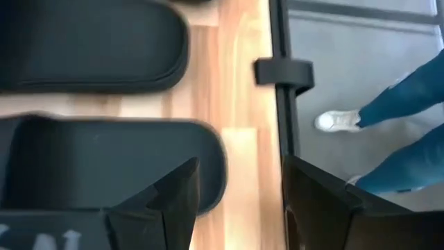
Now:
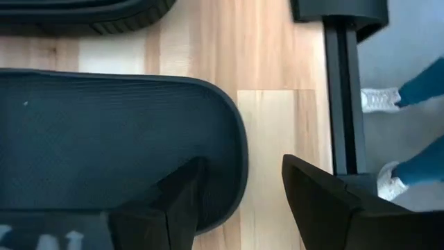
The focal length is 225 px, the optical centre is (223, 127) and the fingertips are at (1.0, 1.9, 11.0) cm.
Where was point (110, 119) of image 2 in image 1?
[141, 148]
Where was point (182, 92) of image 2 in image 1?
[187, 131]
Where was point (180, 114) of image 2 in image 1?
[185, 144]
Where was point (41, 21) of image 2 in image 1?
[108, 89]
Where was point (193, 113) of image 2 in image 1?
[194, 144]
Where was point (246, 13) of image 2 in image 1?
[226, 79]
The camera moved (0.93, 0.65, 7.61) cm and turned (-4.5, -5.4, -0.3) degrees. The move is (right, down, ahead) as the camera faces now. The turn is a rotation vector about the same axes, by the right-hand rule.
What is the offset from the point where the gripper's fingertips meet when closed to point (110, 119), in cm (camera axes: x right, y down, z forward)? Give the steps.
Same point in image 1: (141, 148)
Lens distortion: small
Without the rotation = (141, 148) rotated by (4.5, 5.4, 0.3) degrees = (165, 130)
Disparity in x = 165 - 110 = 55 px
Pixels from centre = 165 - 223 = -58 px
Depth = (focal length × move right - pixels from centre × move ahead) / disparity = (225 × 0.93 - (-58) × 7.61) / 55 = (209.25 - (-441.38)) / 55 = 650.63 / 55 = 11.8 cm
Right of the camera = (x - centre x) × depth / focal length = (110 - 223) × 11.8 / 225 = -5.9 cm
Down from the camera = (y - centre y) × depth / focal length = (119 - 127) × 11.8 / 225 = -0.4 cm
From the fingertips = (right, down, depth) - fingertips = (-5.9, -0.4, 11.8) - (1.0, 1.9, 11.0) = (-6.9, -2.3, 0.8) cm
Would closing now pinch that exact spot? no
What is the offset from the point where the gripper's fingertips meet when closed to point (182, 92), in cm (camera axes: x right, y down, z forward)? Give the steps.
Same point in image 1: (187, 131)
Lens distortion: small
Without the rotation = (187, 131) rotated by (4.5, 5.4, 0.3) degrees = (208, 113)
Disparity in x = 208 - 182 = 26 px
Pixels from centre = 208 - 223 = -15 px
Depth = (focal length × move right - pixels from centre × move ahead) / disparity = (225 × 0.93 - (-15) × 7.61) / 26 = (209.25 - (-114.15)) / 26 = 323.4 / 26 = 12.4 cm
Right of the camera = (x - centre x) × depth / focal length = (182 - 223) × 12.4 / 225 = -2.3 cm
Down from the camera = (y - centre y) × depth / focal length = (92 - 127) × 12.4 / 225 = -1.9 cm
From the fingertips = (right, down, depth) - fingertips = (-2.3, -1.9, 12.4) - (1.0, 1.9, 11.0) = (-3.3, -3.8, 1.4) cm
Would closing now pinch that exact spot? no
